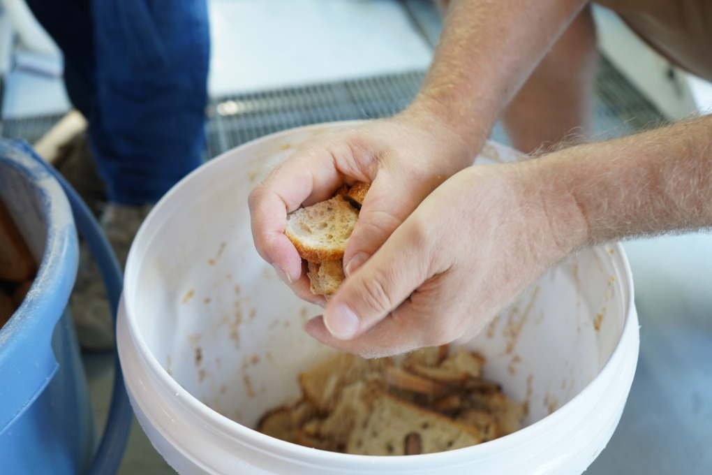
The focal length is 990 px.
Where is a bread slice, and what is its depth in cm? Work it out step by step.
Pixel: (407, 431)
Edge pixels: (353, 428), (478, 434)
Span in the image = √((478 − 353)² + (434 − 428)²) = 125 px
Physical span ≈ 10.0 cm
Depth = focal length × physical span / span in the image = 990 × 10.0 / 125 = 79.2 cm
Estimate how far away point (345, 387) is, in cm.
83.6
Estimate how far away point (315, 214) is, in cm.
66.4
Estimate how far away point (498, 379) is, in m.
0.827
